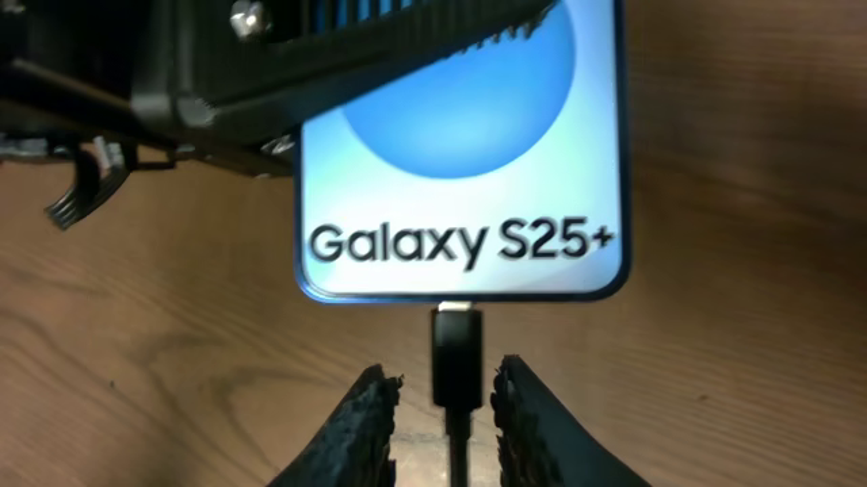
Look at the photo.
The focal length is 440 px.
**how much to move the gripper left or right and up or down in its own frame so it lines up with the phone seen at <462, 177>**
Move the gripper 0.3 in to the right and 1.8 in up.

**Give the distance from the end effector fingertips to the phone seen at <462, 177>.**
I'd put it at 1.9 in.

